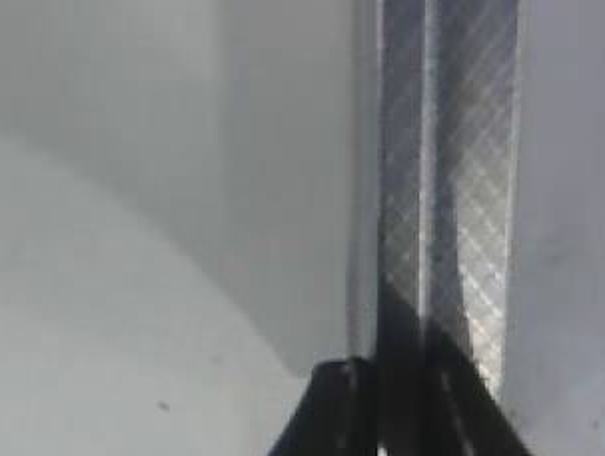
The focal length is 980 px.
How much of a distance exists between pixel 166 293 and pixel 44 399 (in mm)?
20

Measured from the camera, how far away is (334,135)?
0.371ft

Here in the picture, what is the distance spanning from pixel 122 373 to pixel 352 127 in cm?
4.2

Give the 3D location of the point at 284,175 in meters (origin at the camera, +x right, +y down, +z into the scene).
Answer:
(-0.002, -0.006, 0.115)

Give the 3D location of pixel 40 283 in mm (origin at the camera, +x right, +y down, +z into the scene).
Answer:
(-30, 6, 118)

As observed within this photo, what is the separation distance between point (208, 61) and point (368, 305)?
0.120 feet

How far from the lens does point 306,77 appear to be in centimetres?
11.0

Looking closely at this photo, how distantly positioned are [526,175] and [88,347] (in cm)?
5.7

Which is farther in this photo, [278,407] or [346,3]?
[278,407]

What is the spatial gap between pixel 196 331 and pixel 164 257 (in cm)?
1.1

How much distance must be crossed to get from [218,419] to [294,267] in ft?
0.08

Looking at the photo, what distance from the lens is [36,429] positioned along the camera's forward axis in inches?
4.98

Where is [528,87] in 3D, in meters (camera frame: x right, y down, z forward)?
(0.026, -0.016, 0.110)

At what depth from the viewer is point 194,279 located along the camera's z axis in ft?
0.39

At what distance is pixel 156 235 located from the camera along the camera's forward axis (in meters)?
0.12

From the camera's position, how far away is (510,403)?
0.13 m

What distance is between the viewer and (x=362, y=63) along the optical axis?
109 millimetres

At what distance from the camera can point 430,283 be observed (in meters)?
0.12

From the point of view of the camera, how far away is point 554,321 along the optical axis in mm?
123
